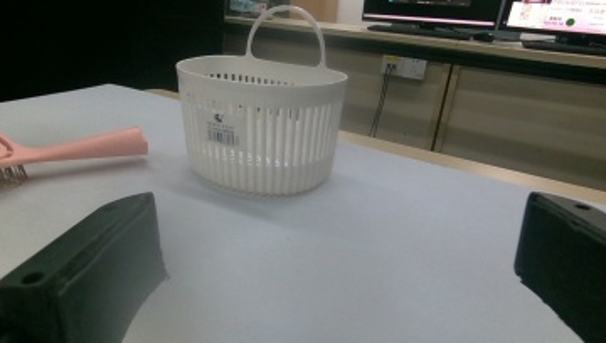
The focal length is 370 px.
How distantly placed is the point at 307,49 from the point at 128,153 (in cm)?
131.5

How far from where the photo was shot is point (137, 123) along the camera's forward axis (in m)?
0.486

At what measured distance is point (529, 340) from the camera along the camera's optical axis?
19.9 cm

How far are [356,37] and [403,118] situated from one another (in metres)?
0.375

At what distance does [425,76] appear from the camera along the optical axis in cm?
141.2

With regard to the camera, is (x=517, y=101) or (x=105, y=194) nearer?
(x=105, y=194)

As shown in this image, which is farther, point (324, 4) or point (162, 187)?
point (324, 4)

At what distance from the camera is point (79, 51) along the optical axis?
3.569 ft

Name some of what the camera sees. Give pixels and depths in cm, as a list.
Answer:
- basket (263,125): 29.5 cm
- brush (39,152): 32.3 cm

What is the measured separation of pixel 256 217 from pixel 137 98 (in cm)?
41.0

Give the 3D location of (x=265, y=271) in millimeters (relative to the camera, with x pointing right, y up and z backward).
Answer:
(-25, -66, -238)

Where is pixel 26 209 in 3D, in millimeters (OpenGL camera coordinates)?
(-218, -30, -287)

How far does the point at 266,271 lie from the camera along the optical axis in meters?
0.238

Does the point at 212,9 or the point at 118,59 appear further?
the point at 212,9

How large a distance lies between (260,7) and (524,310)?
2.106 metres

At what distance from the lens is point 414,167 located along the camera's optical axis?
16.20 inches

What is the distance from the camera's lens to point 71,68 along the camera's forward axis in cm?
107.7

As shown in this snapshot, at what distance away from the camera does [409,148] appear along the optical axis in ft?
1.784
